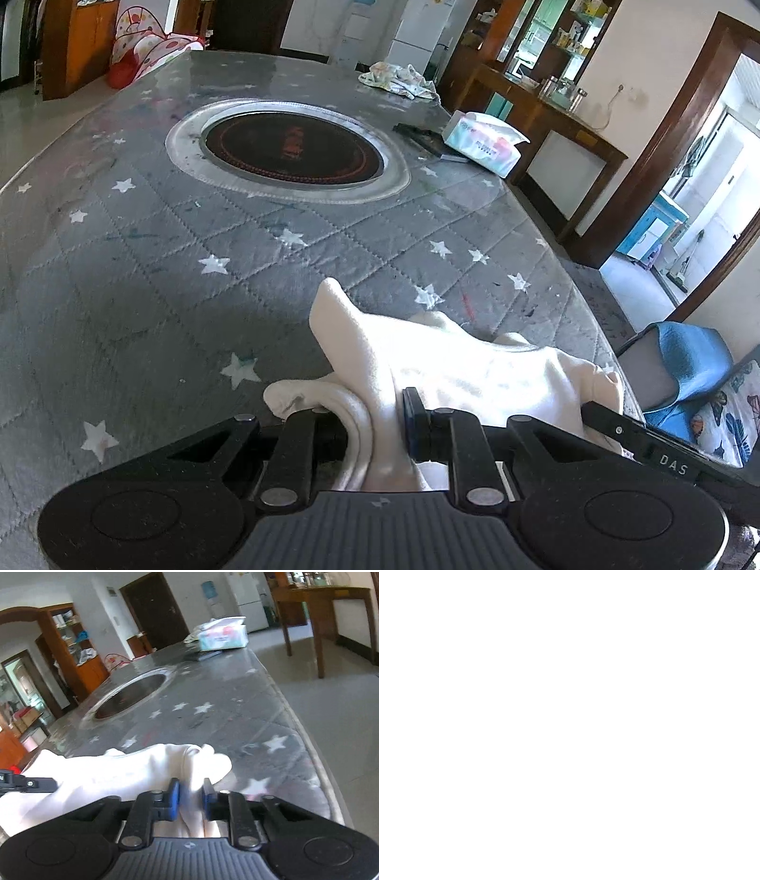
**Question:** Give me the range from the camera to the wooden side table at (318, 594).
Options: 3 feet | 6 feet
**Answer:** 3 feet

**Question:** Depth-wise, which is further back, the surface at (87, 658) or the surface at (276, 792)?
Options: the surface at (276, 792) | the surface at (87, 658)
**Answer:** the surface at (87, 658)

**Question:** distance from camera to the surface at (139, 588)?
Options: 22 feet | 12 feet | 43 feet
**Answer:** 12 feet

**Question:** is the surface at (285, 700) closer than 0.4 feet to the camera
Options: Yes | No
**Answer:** No

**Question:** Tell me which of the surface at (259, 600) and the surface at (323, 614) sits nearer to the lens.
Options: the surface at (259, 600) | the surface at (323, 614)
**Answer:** the surface at (323, 614)

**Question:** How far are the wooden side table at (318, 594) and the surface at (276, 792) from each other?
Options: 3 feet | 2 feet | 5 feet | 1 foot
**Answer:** 5 feet

